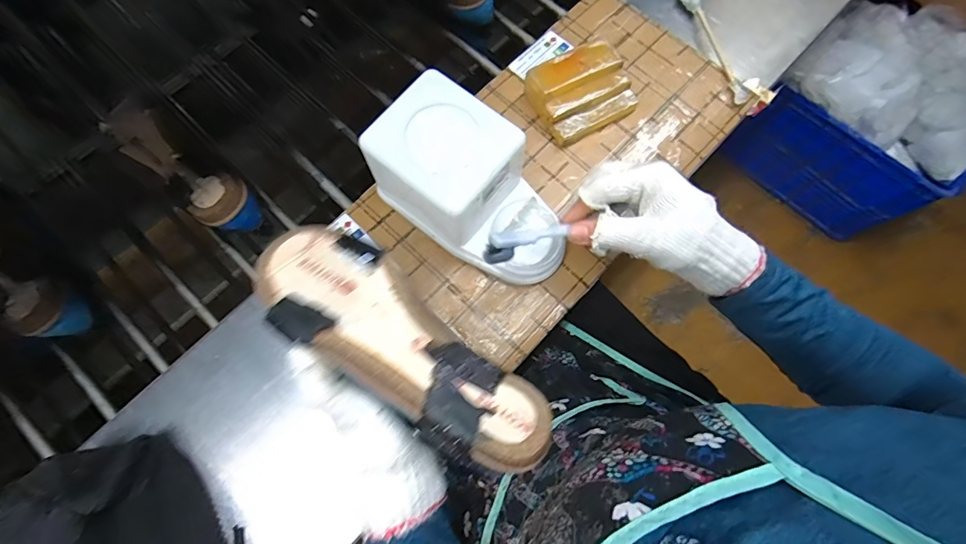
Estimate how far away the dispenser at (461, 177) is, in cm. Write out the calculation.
Edge pixels: (376, 117), (562, 260)
Physical size ≈ 21.4 cm
Size in the image = √((562 − 376)² + (260 − 117)²) = 235 px
Focal length ≈ 430 px
Distance = focal length × physical size ÷ size in the image = 430 × 21.4 ÷ 235 = 39.2 cm
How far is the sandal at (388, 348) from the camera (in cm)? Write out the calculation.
Edge pixels: (266, 249), (550, 442)
Physical size ≈ 22.7 cm
Size in the image = √((550 − 266)² + (442 − 249)²) = 343 px
Distance = focal length × physical size ÷ size in the image = 430 × 22.7 ÷ 343 = 28.5 cm
